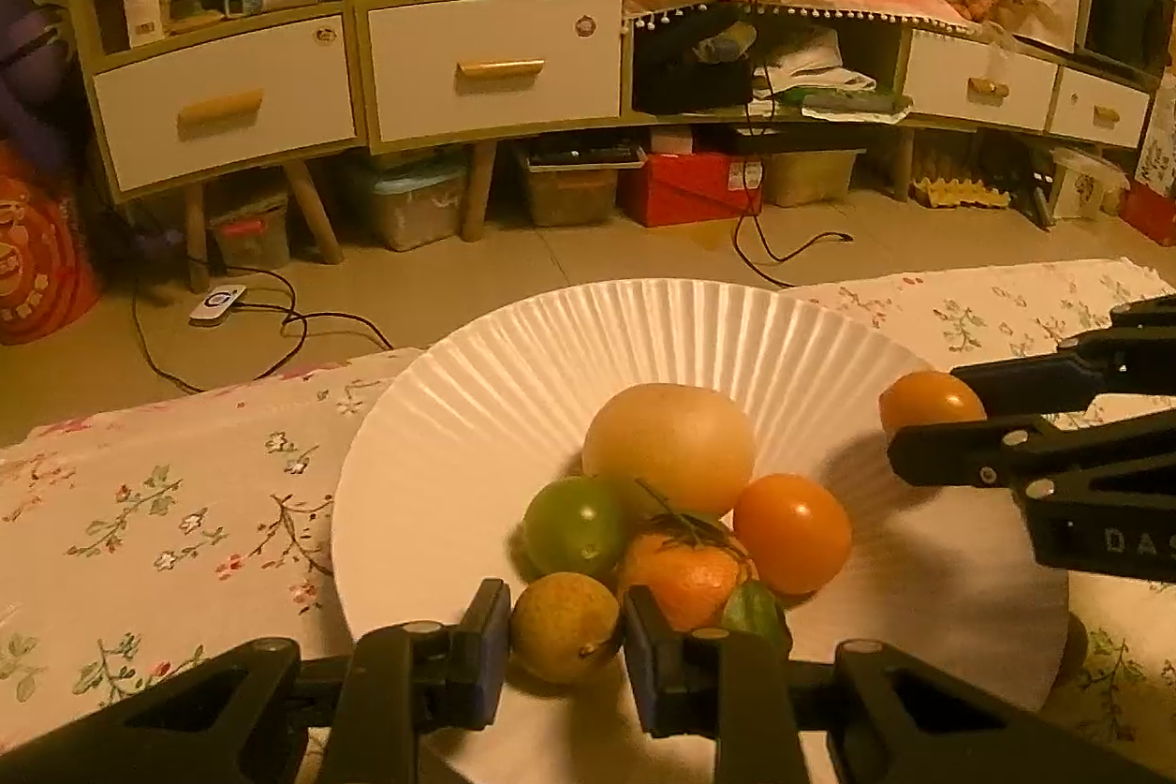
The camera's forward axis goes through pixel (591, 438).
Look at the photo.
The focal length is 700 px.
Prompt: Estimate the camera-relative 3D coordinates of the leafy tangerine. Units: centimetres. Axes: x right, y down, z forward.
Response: (3.0, 3.4, 16.9)

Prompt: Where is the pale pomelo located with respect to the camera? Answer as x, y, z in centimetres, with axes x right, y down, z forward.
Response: (2.9, 0.3, 19.0)

